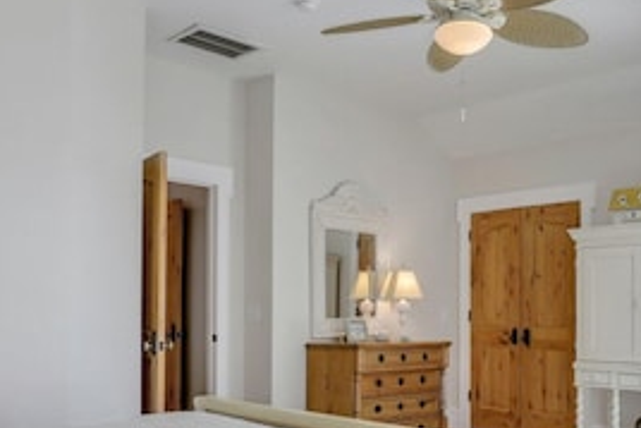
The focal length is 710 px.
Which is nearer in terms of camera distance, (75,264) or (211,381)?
(75,264)

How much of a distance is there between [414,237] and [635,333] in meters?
2.11

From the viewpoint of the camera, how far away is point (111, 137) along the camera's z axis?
373cm

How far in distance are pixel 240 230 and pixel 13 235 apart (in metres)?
2.15

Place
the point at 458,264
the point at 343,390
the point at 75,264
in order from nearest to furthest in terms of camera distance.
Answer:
the point at 75,264 → the point at 343,390 → the point at 458,264

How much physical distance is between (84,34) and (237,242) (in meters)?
1.98

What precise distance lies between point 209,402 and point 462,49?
1.80 m

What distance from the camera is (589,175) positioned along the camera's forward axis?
18.3 ft

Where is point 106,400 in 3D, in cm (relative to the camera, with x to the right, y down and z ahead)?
(-104, 94, 355)

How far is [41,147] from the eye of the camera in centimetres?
341

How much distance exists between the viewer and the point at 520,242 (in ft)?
19.6

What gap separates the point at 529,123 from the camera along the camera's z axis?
18.9ft

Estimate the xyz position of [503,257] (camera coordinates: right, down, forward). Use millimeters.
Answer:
(1609, 387, 6058)

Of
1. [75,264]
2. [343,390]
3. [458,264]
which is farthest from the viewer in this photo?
[458,264]

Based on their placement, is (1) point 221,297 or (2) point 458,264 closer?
(1) point 221,297

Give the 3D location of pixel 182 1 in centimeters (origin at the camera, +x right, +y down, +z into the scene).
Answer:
(-72, -112, 415)

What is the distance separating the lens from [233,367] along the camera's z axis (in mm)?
5132

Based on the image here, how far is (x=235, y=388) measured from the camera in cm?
512

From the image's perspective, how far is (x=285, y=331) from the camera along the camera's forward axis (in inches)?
201

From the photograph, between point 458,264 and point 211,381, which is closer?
point 211,381

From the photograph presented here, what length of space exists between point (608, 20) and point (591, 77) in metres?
1.02

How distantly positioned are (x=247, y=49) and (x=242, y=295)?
5.60 feet

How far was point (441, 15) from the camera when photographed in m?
3.03
